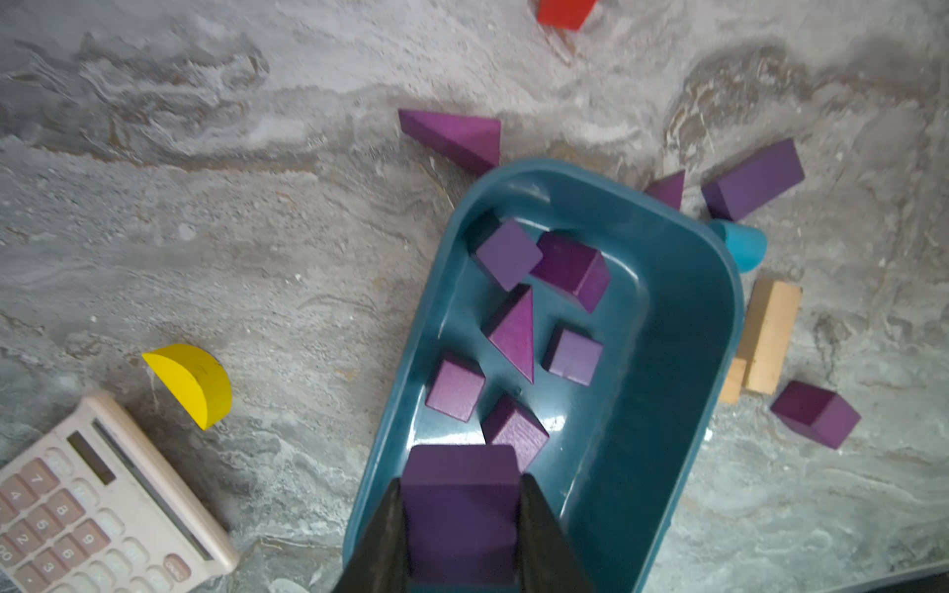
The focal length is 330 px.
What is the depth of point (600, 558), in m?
0.21
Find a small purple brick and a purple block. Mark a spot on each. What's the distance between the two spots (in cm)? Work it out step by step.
Small purple brick: at (509, 254), depth ~ 19.1 cm
Purple block: at (769, 174), depth ~ 22.1 cm
Gap across the image ~ 18.5 cm
Depth gap = 22.1 - 19.1 = 3.0 cm
Total distance = sqrt(gap across the image**2 + depth gap**2) = sqrt(18.5**2 + 3.0**2) = 18.7 cm
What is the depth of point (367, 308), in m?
0.22
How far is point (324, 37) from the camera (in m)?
0.20
